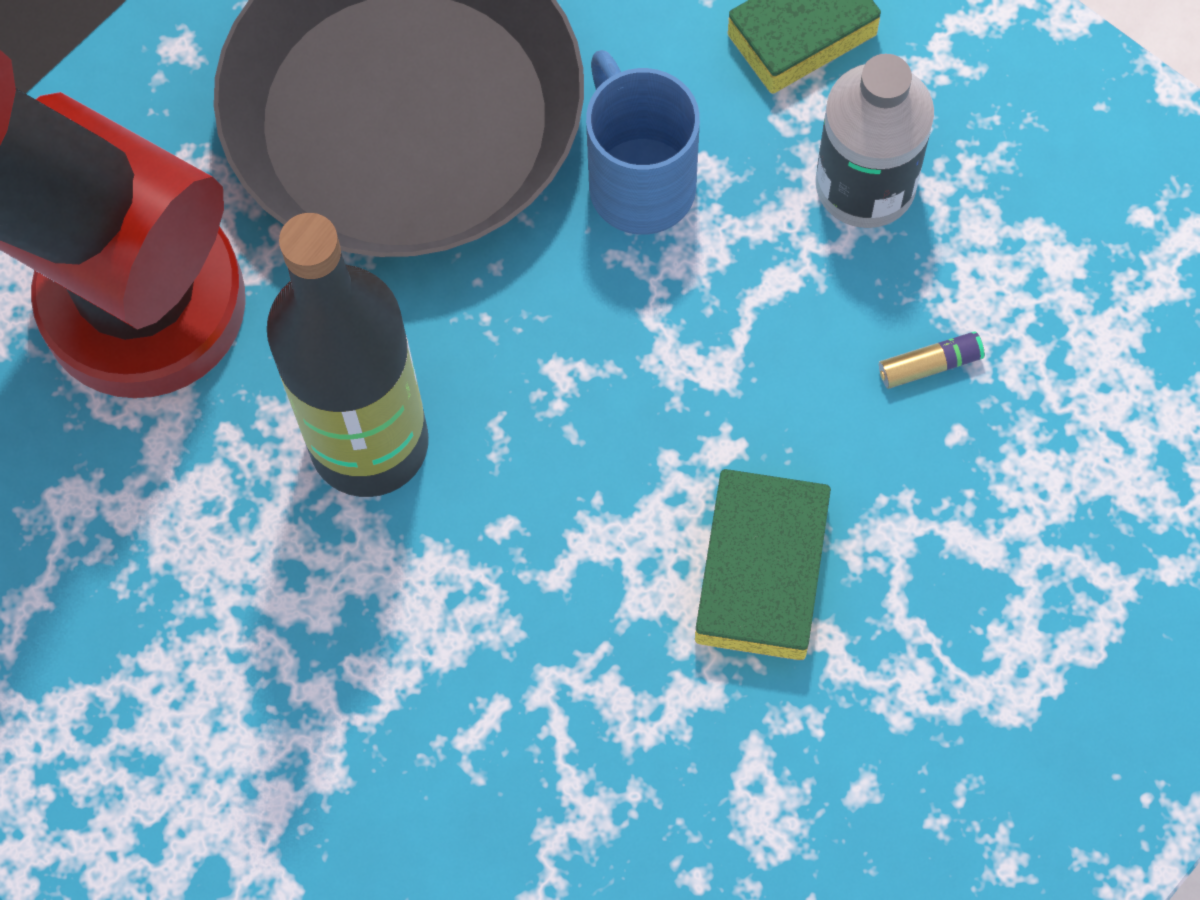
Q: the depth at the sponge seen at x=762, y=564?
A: 1.48 m from the camera.
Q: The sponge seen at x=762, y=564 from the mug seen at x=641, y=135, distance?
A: That's roughly 0.31 m.
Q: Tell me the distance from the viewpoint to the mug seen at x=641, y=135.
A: The camera is 1.60 m from the mug seen at x=641, y=135.
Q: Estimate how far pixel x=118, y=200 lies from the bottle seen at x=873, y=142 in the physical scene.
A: Roughly 0.46 m in a straight line.
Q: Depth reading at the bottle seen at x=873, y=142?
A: The bottle seen at x=873, y=142 sits about 1.49 m away.
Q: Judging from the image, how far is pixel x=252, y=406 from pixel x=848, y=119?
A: 0.42 m or so.
